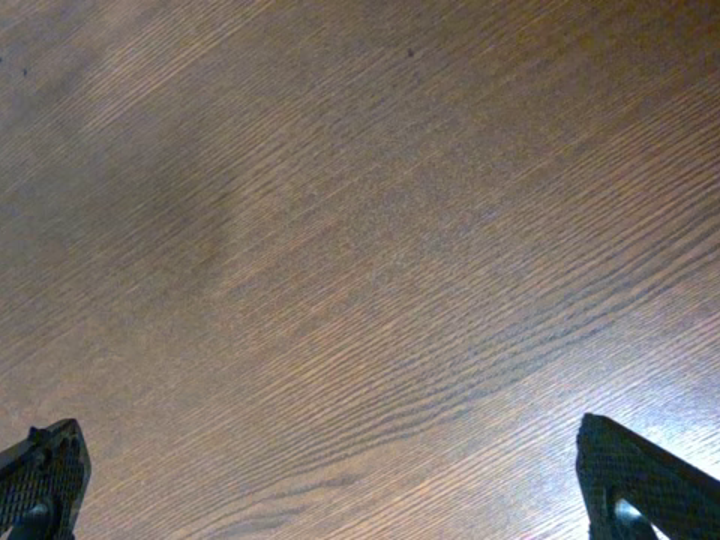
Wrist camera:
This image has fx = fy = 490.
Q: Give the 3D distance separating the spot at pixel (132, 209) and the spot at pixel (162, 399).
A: roughly 12.3 cm
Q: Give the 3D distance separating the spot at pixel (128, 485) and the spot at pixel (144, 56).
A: roughly 27.8 cm
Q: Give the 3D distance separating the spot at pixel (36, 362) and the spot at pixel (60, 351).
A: roughly 1.9 cm
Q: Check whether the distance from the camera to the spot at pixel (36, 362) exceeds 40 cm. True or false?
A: False.
